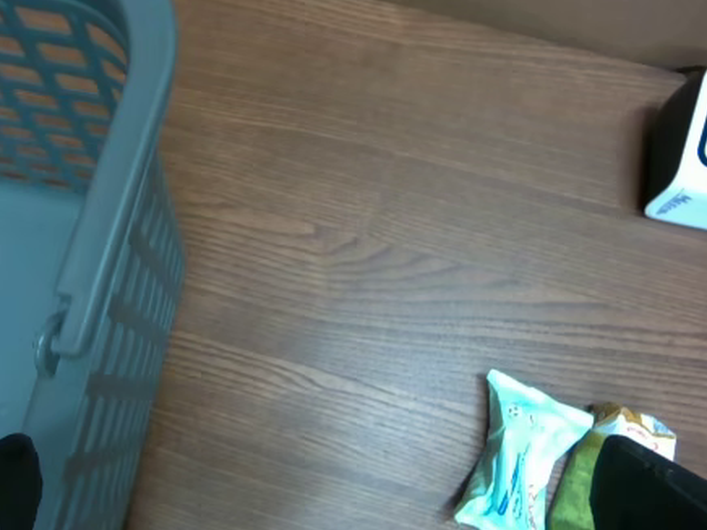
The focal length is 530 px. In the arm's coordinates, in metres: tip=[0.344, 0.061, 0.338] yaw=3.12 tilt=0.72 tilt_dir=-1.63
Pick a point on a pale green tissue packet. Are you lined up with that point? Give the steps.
Pale green tissue packet: pixel (537, 425)
Where the gripper would land, going straight down: (287, 432)
Offset right in the picture ≈ 0.193 m
Offset up in the picture ≈ 0.008 m
Picture right, in the arm's axes = (cos(yaw), sin(yaw)) = (cos(3.12), sin(3.12)) = (-1.000, 0.022)
Picture up, in the arm's axes = (-sin(yaw), cos(yaw)) = (-0.022, -1.000)
Move = offset right × picture right + offset up × picture up = 0.193 × (-1.000, 0.022) + 0.008 × (-0.022, -1.000) = (-0.193, -0.004) m
Goal = tip + move = (0.344, 0.061) + (-0.193, -0.004) = (0.151, 0.057) m
Distance to move = √((-0.193)² + (-0.004)²) = 0.193 m
Lined up (within 0.02 m)? 0.193 ≥ 0.02, so no
